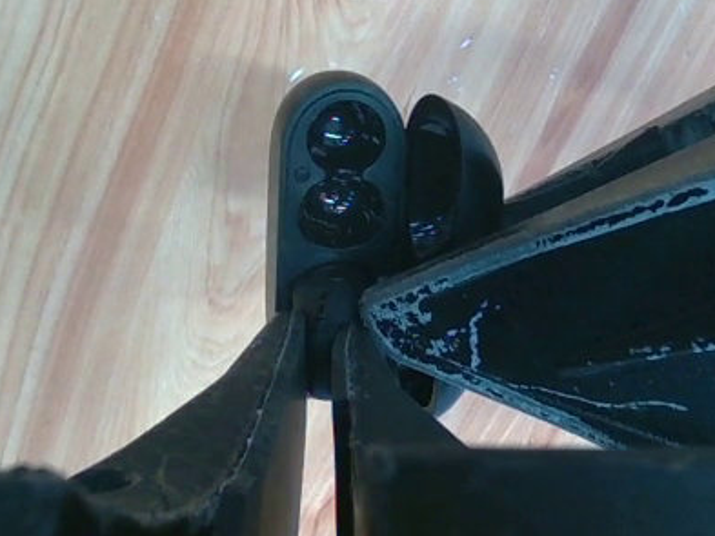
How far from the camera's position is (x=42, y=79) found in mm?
169

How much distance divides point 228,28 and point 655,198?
12.0 cm

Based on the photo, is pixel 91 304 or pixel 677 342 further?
pixel 91 304

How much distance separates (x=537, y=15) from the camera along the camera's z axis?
232 millimetres

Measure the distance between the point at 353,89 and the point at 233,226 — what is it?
0.09 m

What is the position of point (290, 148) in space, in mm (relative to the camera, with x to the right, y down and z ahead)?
(-12, -22, 142)

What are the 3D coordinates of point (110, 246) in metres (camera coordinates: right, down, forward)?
(-0.064, -0.006, 0.201)

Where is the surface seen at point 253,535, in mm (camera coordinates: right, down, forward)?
(-10, 25, 75)

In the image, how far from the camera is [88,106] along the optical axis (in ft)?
0.58

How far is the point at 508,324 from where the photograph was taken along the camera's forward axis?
12.6cm

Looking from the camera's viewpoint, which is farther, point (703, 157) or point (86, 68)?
point (86, 68)

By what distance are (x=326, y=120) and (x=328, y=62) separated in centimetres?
6.9

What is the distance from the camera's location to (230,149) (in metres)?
0.20

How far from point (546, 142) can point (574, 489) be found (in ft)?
0.80

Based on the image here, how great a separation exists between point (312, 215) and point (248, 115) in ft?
0.21

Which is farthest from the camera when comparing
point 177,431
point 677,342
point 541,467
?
point 677,342

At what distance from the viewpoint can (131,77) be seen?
0.18 metres

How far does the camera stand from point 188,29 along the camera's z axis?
18.0 centimetres

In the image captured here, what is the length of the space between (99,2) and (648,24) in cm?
18.1

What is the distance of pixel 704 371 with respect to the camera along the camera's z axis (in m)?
0.11

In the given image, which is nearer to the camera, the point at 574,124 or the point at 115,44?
the point at 115,44

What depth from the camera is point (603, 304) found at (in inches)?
4.59

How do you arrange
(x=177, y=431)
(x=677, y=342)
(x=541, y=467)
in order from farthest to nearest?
(x=677, y=342), (x=177, y=431), (x=541, y=467)
